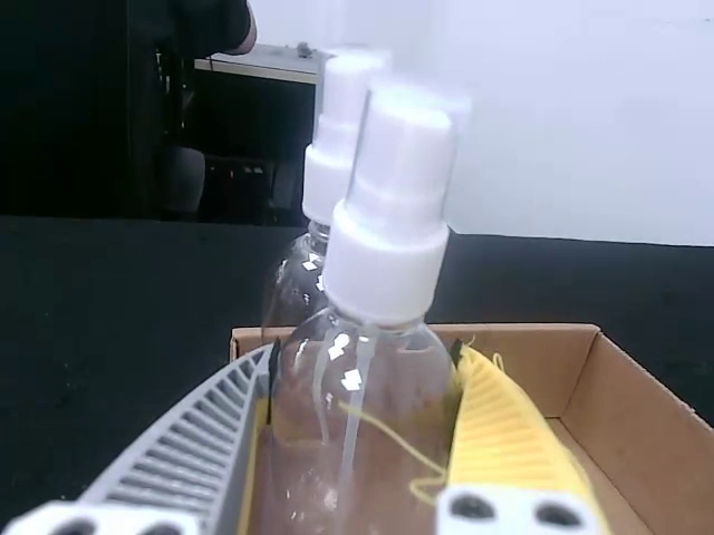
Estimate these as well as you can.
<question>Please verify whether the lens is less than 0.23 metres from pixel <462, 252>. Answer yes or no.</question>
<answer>No</answer>
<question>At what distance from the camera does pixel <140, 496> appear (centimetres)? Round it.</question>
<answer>Depth: 8 centimetres.</answer>
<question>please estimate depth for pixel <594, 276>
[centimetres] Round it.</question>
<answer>43 centimetres, roughly.</answer>
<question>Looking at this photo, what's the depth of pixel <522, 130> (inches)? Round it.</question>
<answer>Pixel <522, 130> sits about 41 inches away.</answer>
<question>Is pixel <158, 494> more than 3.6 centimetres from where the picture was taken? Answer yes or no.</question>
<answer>Yes</answer>
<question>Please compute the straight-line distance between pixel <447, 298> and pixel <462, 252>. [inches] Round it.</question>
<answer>Roughly 3 inches in a straight line.</answer>
